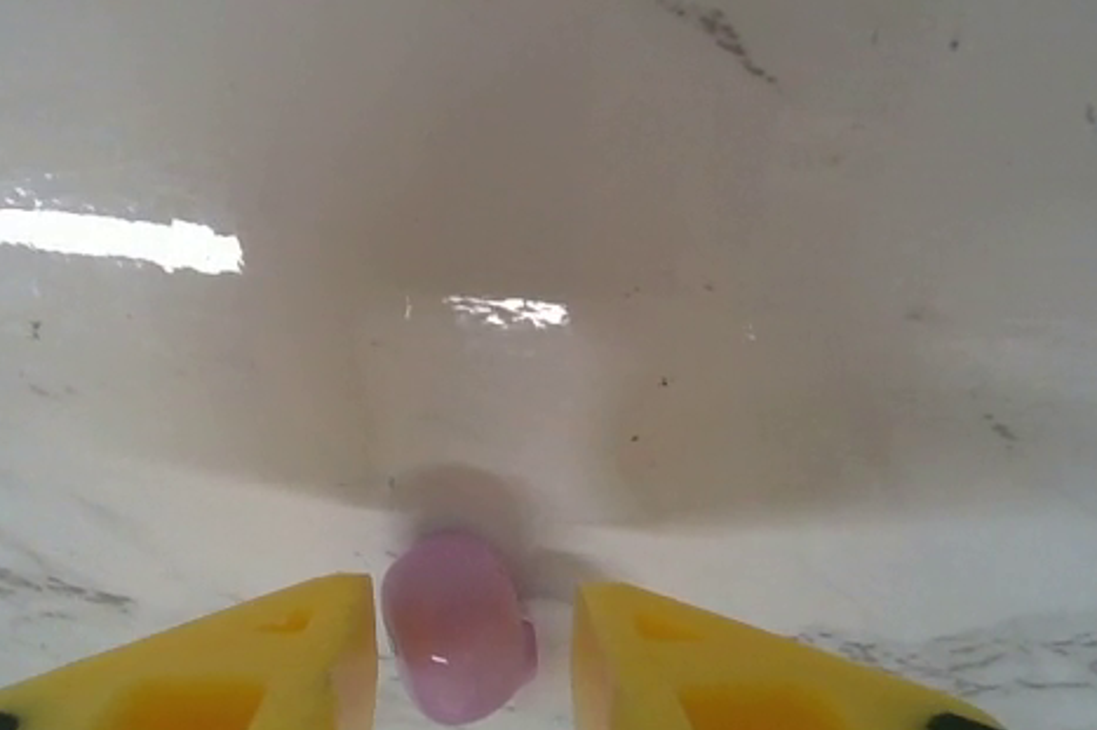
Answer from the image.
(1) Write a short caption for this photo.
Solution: Gripper around a small pink object
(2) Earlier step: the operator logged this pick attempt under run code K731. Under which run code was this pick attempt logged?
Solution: The pick attempt was logged under run code K731.
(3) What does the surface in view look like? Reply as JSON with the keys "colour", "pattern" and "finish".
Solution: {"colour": "white", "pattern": "marble-like dark veins", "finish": "glossy"}
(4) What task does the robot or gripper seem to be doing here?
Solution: It seems to be picking up or putting down a small, rounded pink object.
